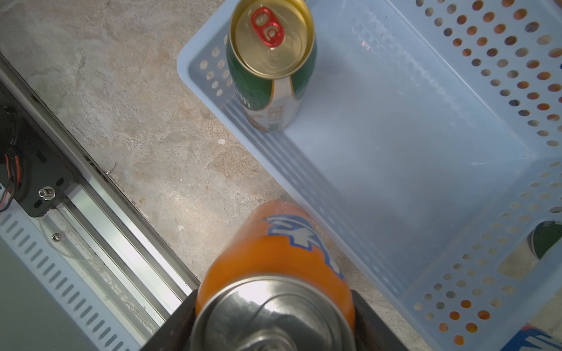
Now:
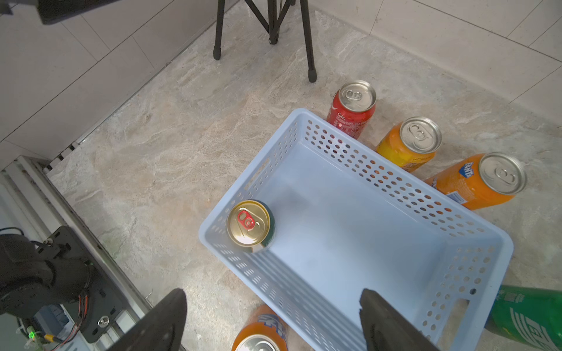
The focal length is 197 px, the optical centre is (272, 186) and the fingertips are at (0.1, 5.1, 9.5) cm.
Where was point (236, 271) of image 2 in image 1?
[240, 135]
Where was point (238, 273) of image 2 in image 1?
[242, 139]
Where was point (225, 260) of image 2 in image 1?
[223, 116]
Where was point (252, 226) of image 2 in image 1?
[279, 42]
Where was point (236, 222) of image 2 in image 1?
[248, 30]
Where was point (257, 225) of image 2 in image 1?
[287, 41]
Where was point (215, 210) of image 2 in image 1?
[207, 29]
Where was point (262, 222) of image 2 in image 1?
[296, 37]
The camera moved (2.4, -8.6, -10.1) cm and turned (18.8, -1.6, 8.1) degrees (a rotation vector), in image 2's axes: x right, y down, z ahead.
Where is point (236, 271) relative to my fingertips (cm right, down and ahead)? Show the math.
In image 1: (240, 135)
Lens distortion: small, but non-square pixels can throw off triangulation
Estimated depth ≈ 26.0 cm
Right of the camera ≈ -4.7 cm
Down from the camera ≈ 10.4 cm
Offset = (right, down, depth) - fingertips = (-4.7, 10.4, 26.0) - (0.1, 5.1, 9.5) = (-4.8, 5.3, 16.5) cm
Would closing now pinch that exact spot? no
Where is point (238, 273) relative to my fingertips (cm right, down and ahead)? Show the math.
In image 1: (242, 139)
Lens distortion: small, but non-square pixels can throw off triangulation
Estimated depth ≈ 25.8 cm
Right of the camera ≈ -4.4 cm
Down from the camera ≈ 10.7 cm
Offset = (right, down, depth) - fingertips = (-4.4, 10.7, 25.8) - (0.1, 5.1, 9.5) = (-4.5, 5.6, 16.3) cm
Would closing now pinch that exact spot? no
